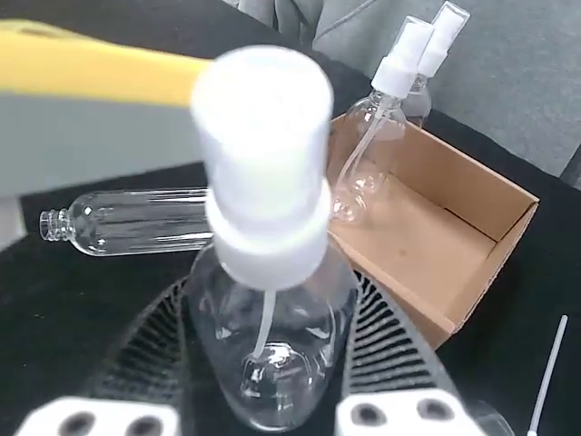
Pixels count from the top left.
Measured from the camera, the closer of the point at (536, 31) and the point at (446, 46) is the point at (446, 46).
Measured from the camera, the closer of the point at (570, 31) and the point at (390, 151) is the point at (390, 151).
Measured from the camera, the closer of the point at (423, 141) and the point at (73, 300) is the point at (73, 300).
